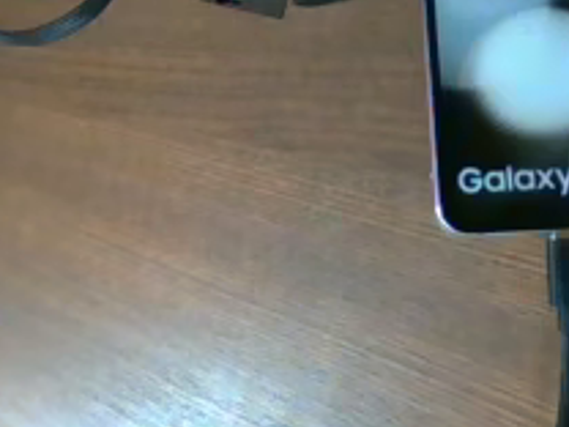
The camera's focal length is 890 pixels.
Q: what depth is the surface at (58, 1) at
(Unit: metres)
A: About 0.47 m.
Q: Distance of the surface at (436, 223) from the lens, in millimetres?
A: About 306 mm.
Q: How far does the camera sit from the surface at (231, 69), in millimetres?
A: About 379 mm.
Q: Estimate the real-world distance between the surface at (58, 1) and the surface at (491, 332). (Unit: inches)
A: About 12 in.
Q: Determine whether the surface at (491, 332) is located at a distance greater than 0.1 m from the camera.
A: Yes.
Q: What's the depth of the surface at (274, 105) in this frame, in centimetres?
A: About 36 cm.
